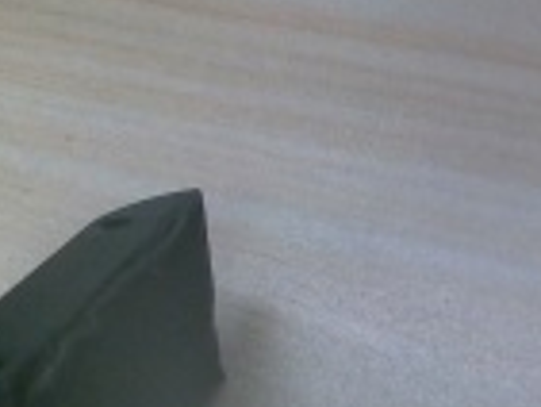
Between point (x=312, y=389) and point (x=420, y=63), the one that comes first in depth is point (x=312, y=389).
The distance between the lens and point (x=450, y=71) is 14 centimetres.
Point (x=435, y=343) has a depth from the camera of 11 centimetres.
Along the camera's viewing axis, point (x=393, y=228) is 12 centimetres out.
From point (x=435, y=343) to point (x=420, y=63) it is 5 centimetres.
